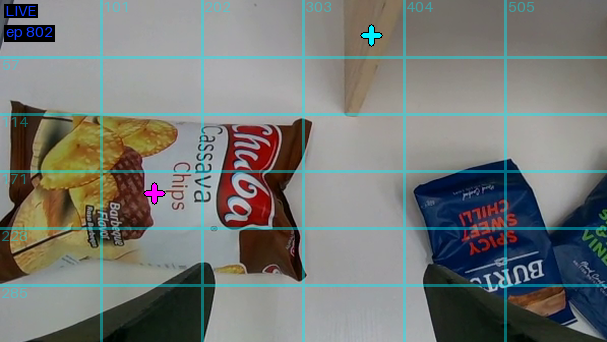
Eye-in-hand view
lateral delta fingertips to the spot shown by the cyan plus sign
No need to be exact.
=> right 39mm
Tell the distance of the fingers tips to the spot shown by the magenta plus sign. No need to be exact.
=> 216mm
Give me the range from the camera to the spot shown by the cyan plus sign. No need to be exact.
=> 339mm
